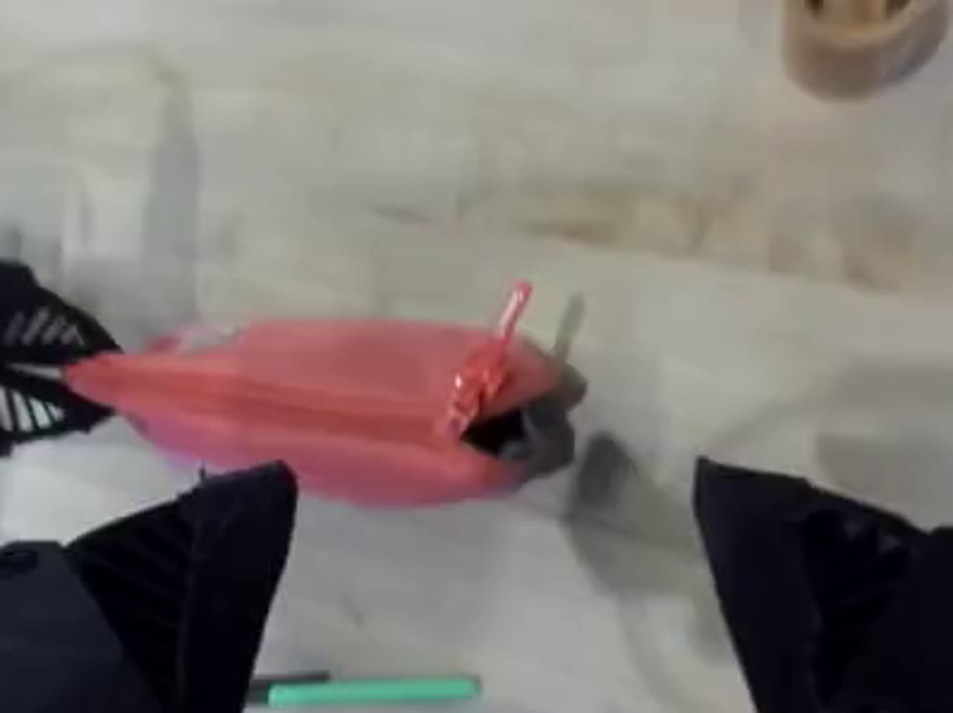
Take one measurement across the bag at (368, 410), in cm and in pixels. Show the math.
Actual span ≈ 20.1 cm
Edge pixels: (152, 442), (564, 382)
Span in the image = √((564 - 152)² + (442 - 382)²) = 416 px
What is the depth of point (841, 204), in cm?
39.1
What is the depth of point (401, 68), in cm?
45.6
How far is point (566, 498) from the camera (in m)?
0.423
